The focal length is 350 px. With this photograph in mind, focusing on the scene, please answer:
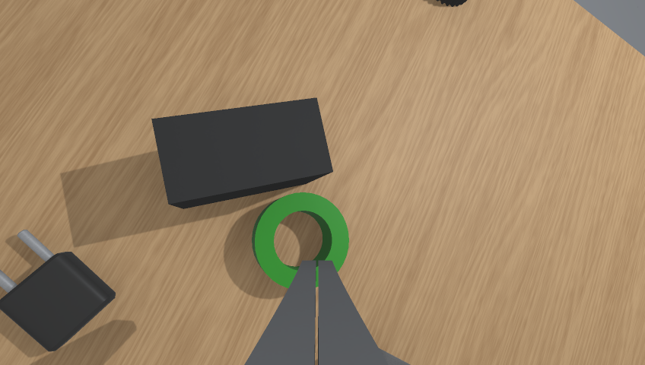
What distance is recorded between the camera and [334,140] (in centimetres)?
21.9

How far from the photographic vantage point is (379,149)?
227mm

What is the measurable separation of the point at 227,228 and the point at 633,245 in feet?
1.03

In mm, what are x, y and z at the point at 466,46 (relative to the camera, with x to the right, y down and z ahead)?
(105, -99, 255)

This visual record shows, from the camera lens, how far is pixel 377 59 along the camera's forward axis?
233 millimetres

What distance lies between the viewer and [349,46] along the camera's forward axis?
0.23 meters

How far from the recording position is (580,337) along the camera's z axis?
0.836 ft

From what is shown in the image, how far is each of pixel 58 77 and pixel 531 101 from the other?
12.11 inches

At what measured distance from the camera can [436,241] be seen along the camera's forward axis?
0.23 m

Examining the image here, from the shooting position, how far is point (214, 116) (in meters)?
0.15

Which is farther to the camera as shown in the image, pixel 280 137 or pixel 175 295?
pixel 175 295

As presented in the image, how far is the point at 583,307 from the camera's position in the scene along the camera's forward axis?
25.8 centimetres

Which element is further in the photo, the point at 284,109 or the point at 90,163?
the point at 90,163

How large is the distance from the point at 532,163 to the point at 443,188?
0.08 meters

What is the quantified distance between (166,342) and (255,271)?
0.186ft

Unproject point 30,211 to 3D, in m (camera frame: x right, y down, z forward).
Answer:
(-0.143, 0.014, 0.171)

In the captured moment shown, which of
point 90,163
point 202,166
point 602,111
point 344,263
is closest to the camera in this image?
point 202,166
